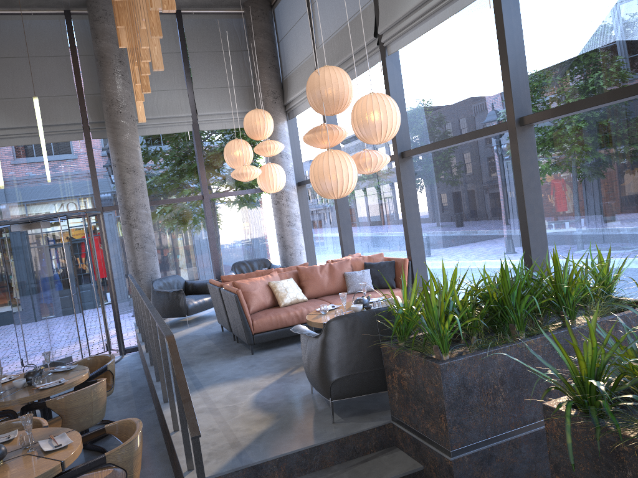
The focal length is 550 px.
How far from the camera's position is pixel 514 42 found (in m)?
4.79

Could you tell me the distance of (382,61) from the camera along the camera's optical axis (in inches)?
265

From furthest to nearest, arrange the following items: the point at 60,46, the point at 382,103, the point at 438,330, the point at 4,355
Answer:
the point at 60,46 → the point at 4,355 → the point at 382,103 → the point at 438,330

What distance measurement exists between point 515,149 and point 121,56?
6870 mm

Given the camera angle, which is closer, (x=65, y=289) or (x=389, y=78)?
(x=389, y=78)

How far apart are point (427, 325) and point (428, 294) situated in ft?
0.61

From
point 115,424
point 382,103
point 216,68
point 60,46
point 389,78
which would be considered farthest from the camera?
point 216,68

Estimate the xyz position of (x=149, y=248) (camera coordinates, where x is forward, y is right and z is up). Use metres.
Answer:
(9.20, -2.83, -0.15)

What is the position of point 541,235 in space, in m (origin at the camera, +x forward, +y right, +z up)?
(4.91, 1.98, 0.03)

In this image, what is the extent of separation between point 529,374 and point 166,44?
8.73 metres

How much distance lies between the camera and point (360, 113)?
198 inches

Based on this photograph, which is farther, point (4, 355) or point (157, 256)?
point (157, 256)

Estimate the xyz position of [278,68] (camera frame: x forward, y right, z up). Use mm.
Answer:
(10073, -733, 3118)

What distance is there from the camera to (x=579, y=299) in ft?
11.8

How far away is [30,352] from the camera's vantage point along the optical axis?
8842 millimetres

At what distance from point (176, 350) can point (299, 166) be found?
7.41m

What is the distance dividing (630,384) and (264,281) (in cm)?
485

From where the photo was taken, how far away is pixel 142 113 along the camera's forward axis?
7668 millimetres

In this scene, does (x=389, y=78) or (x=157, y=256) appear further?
(x=157, y=256)

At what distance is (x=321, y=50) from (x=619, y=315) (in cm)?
617

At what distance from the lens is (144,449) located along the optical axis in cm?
526

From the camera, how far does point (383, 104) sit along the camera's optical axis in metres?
5.00

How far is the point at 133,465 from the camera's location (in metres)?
3.53
